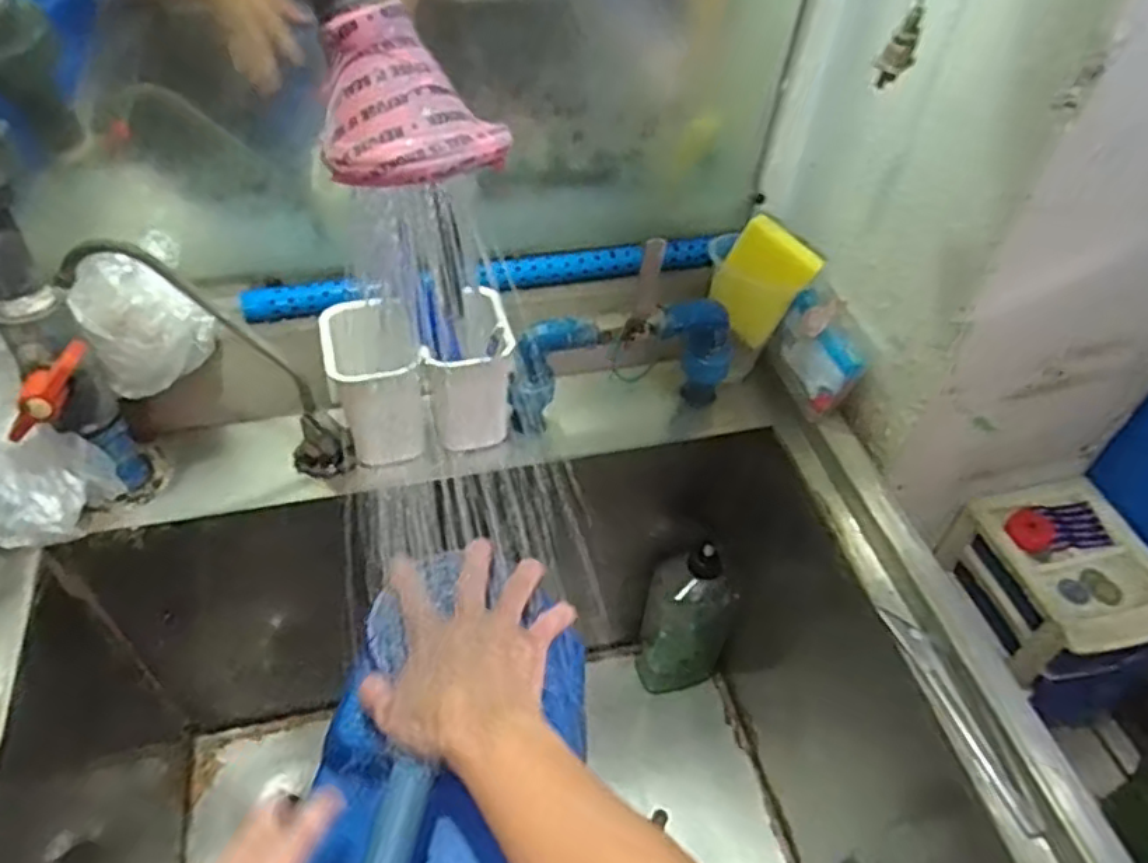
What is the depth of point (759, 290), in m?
0.685
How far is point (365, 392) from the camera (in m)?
0.617
